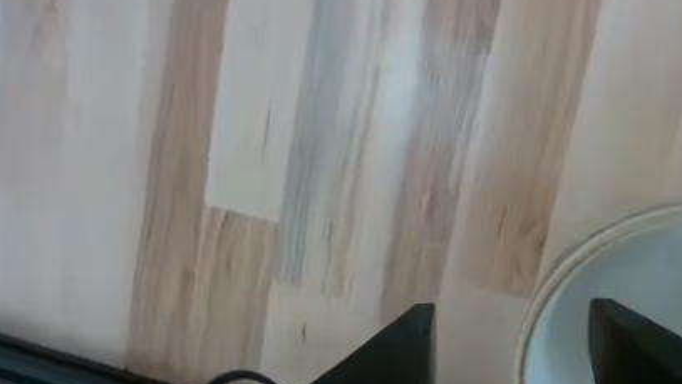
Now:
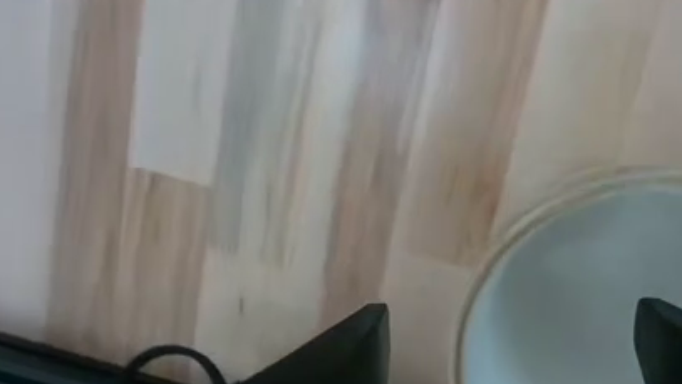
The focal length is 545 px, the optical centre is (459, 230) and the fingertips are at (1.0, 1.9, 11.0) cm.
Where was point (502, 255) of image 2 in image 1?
[560, 282]
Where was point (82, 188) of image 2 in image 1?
[163, 226]
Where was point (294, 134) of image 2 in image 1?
[354, 174]
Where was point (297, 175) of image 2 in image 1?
[356, 211]
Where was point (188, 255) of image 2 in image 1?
[256, 287]
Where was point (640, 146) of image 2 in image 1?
out of view
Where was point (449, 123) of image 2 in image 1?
[498, 163]
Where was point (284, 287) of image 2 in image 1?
[343, 316]
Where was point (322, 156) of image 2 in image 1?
[380, 194]
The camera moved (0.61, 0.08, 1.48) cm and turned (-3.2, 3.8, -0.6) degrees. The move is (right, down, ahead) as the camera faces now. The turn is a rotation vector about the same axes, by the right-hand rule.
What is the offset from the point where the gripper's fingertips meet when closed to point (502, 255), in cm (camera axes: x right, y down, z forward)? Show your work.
In image 1: (560, 282)
Lens distortion: small
With the camera's turn undone = (560, 282) rotated by (3.2, -3.8, 0.6) degrees = (522, 252)
Disparity in x = 522 - 502 = 20 px
Pixels from centre = 522 - 459 = 63 px
Depth = (focal length * move right - pixels from centre * move ahead) / disparity = (545 * 0.61 - 63 * 1.48) / 20 = (332.45 - 93.24) / 20 = 239.21 / 20 = 12.0 cm
Right of the camera = (x - centre x) * depth / focal length = (502 - 459) * 12.0 / 545 = 0.9 cm
Down from the camera = (y - centre y) * depth / focal length = (255 - 230) * 12.0 / 545 = 0.6 cm
From the fingertips = (right, down, depth) - fingertips = (0.9, 0.6, 12.0) - (1.0, 1.9, 11.0) = (-0.1, -1.3, 1.0) cm
Would the fingertips close on that exact spot? maybe
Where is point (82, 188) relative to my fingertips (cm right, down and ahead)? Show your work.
In image 1: (163, 226)
Lens distortion: small
With the camera's turn undone = (163, 226) rotated by (3.2, -3.8, 0.6) degrees = (114, 191)
Disparity in x = 114 - 82 = 32 px
Pixels from centre = 114 - 459 = -345 px
Depth = (focal length * move right - pixels from centre * move ahead) / disparity = (545 * 0.61 - (-345) * 1.48) / 32 = (332.45 - (-510.6)) / 32 = 843.05 / 32 = 26.3 cm
Right of the camera ~ -18.4 cm
Down from the camera ~ -2.0 cm
From the fingertips = (right, down, depth) - fingertips = (-18.4, -2.0, 26.3) - (1.0, 1.9, 11.0) = (-19.4, -3.9, 15.3) cm
Would the fingertips close on that exact spot? no
